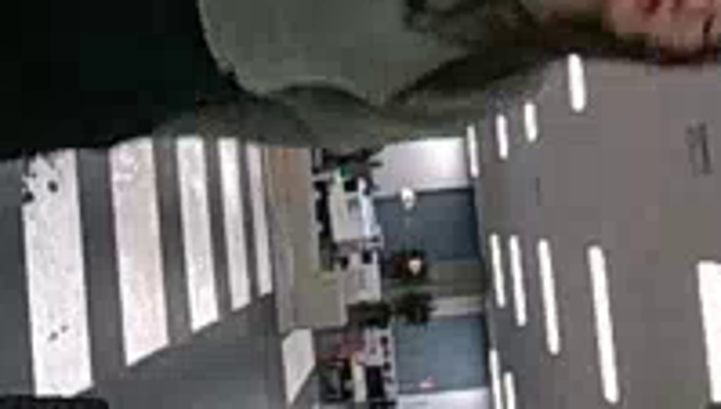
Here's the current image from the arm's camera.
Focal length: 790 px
Please report the distance between the lens and the surface at (x=27, y=381). -> About 2.31m
Give the depth of the surface at (x=208, y=323) relative to the camera. -> About 4.34m
In this picture, how far from the camera is the surface at (x=679, y=190)? -> About 4.39m
what depth is the surface at (x=30, y=59) at -> About 1.03m
Looking at this photo, what's the depth of the surface at (x=59, y=363)? -> About 2.53m
